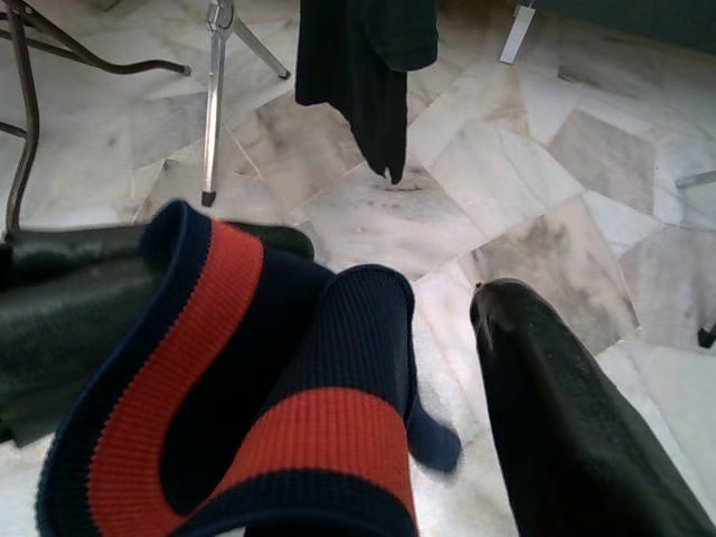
Would you say pixel [140, 519] is behind pixel [90, 181], depth-wise, from the camera's view?
Answer:
No.
Estimate the distance between the camera and pixel [163, 56]. Give it in millimeters. A rough figure will do. Don't use digits.
Answer:
One thousand two hundred forty-two millimetres.
Estimate depth: pixel [103, 444]. Give it in millimeters. A rough figure will do. Don't use digits.
Answer:
Sixty-seven millimetres.
For the log: distance between pixel [163, 56] and pixel [191, 214] (millimeters)? A rough figure will do. Don't use digits.
Answer:
One thousand three hundred ninety-two millimetres.
In this picture, how far from the camera is pixel [191, 214] (millimeters)? A rough figure will do. Don't use digits.
Answer:
Seventy-six millimetres.
